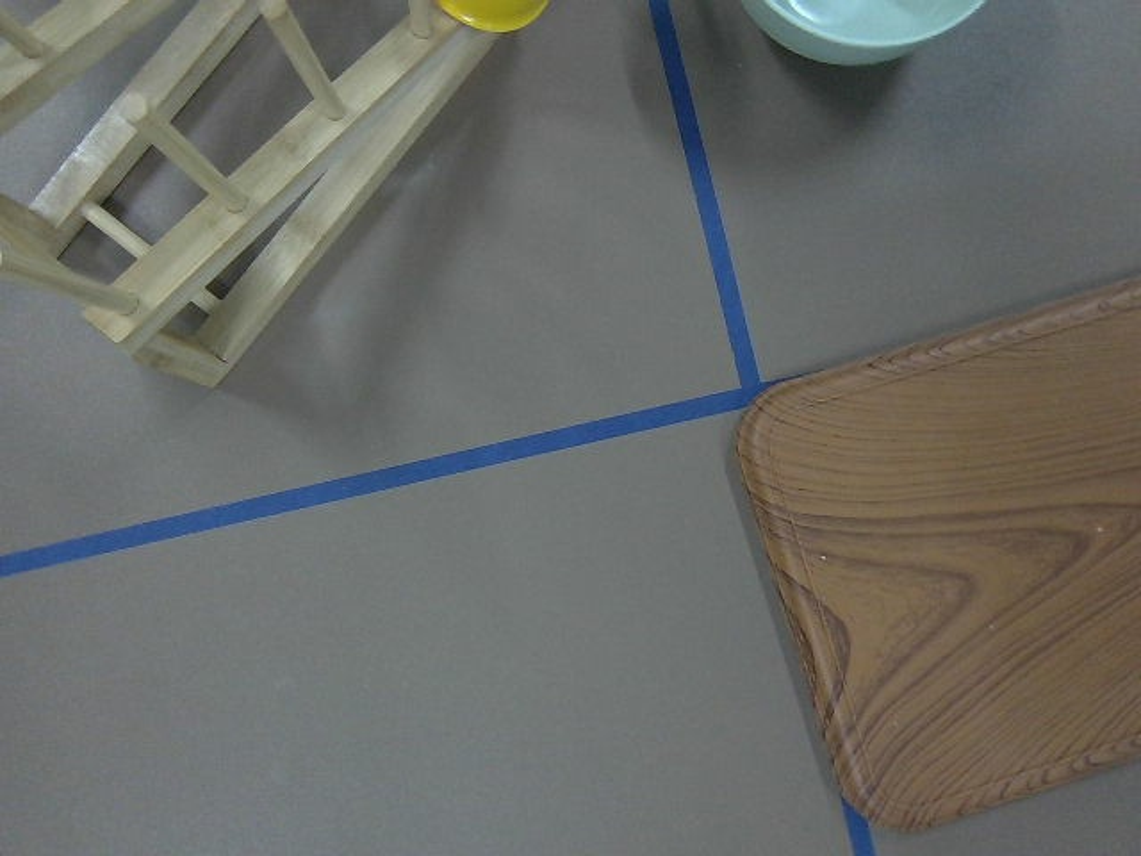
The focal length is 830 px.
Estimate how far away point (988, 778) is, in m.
0.384
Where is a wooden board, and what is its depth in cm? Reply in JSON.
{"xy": [945, 485], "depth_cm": 39.3}
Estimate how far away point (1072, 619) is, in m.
0.389
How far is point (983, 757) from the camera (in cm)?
38.5
